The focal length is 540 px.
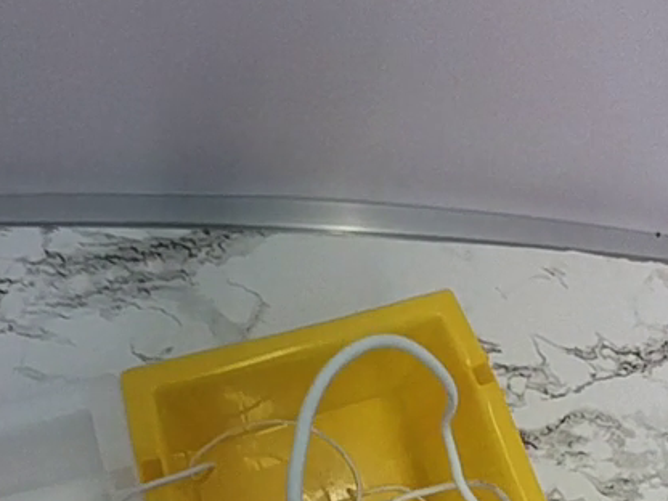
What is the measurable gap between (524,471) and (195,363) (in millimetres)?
112

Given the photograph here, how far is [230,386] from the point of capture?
0.173 meters

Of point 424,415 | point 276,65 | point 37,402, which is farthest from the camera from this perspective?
point 276,65

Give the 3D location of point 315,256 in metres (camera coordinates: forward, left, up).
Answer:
(0.290, 0.010, -0.003)

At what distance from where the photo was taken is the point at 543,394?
25.8cm

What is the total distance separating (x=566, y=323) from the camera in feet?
0.931

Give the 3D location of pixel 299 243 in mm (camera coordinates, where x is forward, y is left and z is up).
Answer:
(293, 19, 4)

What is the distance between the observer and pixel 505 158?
293 millimetres

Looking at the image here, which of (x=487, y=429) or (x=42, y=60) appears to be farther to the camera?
(x=42, y=60)

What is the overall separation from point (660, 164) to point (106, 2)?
0.313 metres

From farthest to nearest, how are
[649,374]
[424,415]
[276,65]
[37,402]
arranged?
[649,374] → [276,65] → [424,415] → [37,402]

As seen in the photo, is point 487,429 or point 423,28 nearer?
point 487,429

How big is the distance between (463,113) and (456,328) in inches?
5.11

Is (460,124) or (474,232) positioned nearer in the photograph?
(460,124)

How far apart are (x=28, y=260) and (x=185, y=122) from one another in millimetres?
116

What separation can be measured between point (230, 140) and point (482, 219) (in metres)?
0.154

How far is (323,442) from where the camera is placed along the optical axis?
0.229 metres

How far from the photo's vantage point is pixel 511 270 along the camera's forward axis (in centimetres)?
29.9

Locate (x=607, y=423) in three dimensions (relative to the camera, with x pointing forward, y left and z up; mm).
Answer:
(252, -147, -87)

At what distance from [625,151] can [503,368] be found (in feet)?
0.483

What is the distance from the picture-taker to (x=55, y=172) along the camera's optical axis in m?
0.294

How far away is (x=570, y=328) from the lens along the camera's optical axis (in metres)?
0.283

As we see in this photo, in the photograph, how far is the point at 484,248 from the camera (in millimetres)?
306
